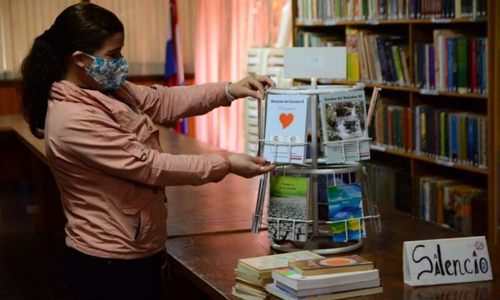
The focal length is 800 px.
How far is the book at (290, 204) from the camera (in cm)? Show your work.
Endpoints: (289, 176), (287, 241)
True size ≈ 17.7 cm
Apparent size = √((289 − 287)² + (241 − 176)²) = 65 px
Depth = focal length × true size / apparent size = 800 × 17.7 / 65 = 217.8 cm
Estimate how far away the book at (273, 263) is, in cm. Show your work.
Endpoints: (236, 268), (322, 256)
True size ≈ 21.6 cm
Apparent size = √((322 − 236)² + (268 − 256)²) = 87 px
Depth = focal length × true size / apparent size = 800 × 21.6 / 87 = 198.6 cm
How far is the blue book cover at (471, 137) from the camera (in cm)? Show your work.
Endpoints: (471, 117), (471, 162)
True size ≈ 24.6 cm
Apparent size = 162 − 117 = 45 px
Depth = focal length × true size / apparent size = 800 × 24.6 / 45 = 437.3 cm
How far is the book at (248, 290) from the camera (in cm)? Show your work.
Endpoints: (234, 284), (266, 297)
True size ≈ 8.3 cm
Apparent size = √((266 − 234)² + (297 − 284)²) = 35 px
Depth = focal length × true size / apparent size = 800 × 8.3 / 35 = 189.7 cm
